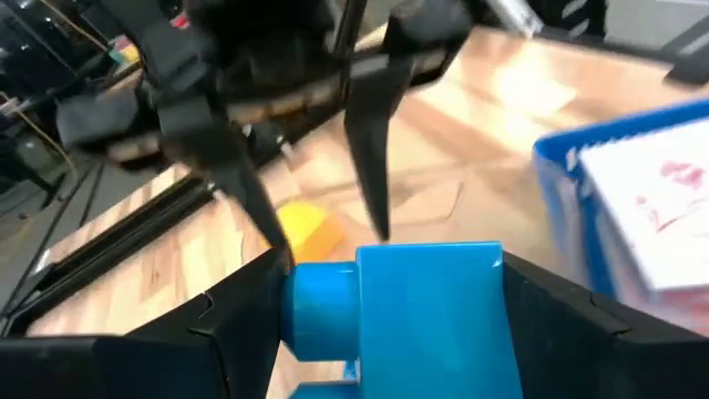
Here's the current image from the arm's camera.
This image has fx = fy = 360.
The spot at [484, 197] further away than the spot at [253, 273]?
yes

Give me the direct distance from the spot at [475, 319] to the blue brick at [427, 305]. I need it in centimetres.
1.2 cm

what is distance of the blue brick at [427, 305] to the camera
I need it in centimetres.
8.5 cm

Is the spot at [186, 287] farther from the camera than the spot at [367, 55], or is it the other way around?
the spot at [186, 287]

